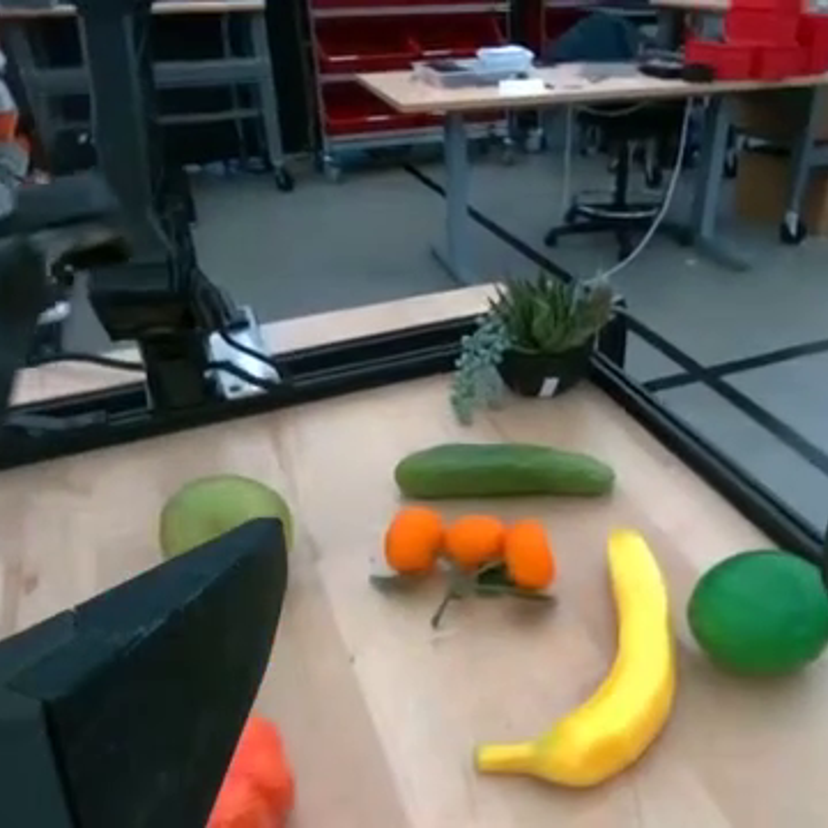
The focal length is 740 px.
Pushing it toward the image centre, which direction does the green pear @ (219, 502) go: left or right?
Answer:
Right
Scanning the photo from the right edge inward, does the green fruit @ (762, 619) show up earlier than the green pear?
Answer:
Yes
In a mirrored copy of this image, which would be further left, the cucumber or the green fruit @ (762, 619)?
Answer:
The green fruit
